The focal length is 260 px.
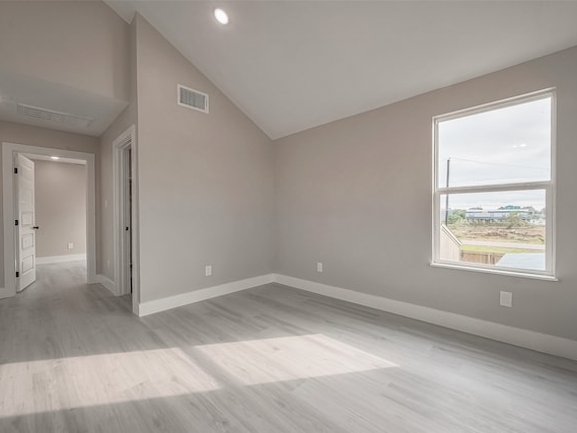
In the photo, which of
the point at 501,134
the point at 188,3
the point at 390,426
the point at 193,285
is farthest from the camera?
the point at 193,285

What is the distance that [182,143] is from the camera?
3.38 m

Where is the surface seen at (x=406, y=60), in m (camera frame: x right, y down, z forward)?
(1.14, -1.50, 2.49)

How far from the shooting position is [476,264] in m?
2.51

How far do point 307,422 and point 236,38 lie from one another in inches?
140

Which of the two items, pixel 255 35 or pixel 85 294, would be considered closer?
pixel 255 35

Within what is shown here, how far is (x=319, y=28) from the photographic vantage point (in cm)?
255

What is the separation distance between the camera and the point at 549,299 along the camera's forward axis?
209cm

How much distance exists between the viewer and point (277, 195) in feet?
14.8

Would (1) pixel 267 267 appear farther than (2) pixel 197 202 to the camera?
Yes

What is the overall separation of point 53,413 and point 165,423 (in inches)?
27.9

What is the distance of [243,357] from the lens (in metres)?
2.17

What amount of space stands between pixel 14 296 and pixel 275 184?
13.4 feet

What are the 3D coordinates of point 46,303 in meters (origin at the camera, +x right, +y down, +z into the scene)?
(-3.15, 1.14, 3.52)

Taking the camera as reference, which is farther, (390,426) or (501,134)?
(501,134)

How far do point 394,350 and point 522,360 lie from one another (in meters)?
0.96

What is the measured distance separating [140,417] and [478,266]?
9.60 feet

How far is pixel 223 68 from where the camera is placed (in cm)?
345

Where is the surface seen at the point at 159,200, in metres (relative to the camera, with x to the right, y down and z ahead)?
(-1.53, -0.19, 3.19)

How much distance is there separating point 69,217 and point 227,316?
607cm

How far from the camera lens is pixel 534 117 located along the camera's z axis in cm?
220

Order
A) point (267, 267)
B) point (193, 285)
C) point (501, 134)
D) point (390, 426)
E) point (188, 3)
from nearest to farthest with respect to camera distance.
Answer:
point (390, 426) < point (501, 134) < point (188, 3) < point (193, 285) < point (267, 267)

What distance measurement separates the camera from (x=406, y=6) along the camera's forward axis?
6.93 feet
